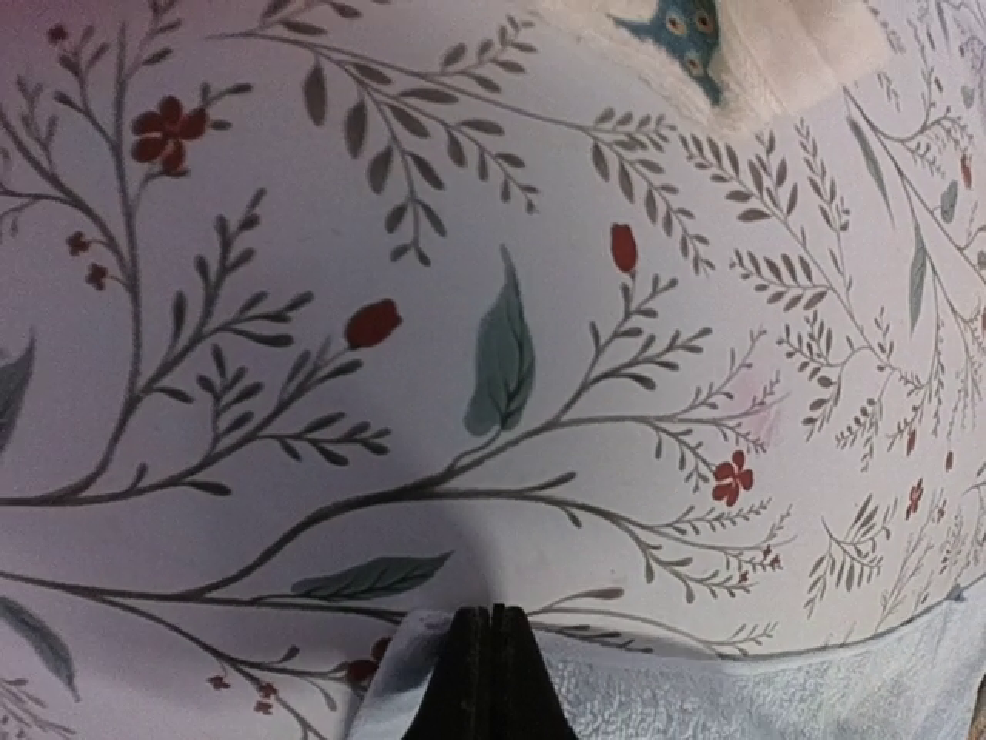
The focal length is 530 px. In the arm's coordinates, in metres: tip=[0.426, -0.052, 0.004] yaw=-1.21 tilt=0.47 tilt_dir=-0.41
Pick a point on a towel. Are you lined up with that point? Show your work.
Towel: at (727, 700)
Where the gripper would land: (482, 617)
Offset right in the picture ≈ 0.083 m
Offset up in the picture ≈ -0.061 m
Picture right, in the arm's axes = (cos(yaw), sin(yaw)) = (cos(-1.21), sin(-1.21)) = (0.353, -0.936)
Picture up, in the arm's axes = (-sin(yaw), cos(yaw)) = (0.936, 0.353)
Move = offset right * picture right + offset up * picture up = 0.083 * (0.353, -0.936) + (-0.061) * (0.936, 0.353) = (-0.028, -0.099) m
New position = tip + move = (0.426, -0.052) + (-0.028, -0.099) = (0.398, -0.151) m
Distance to move = sqrt((-0.028)^2 + (-0.099)^2) = 0.103 m
Lined up (within 0.02 m)? 0.103 >= 0.02, so no
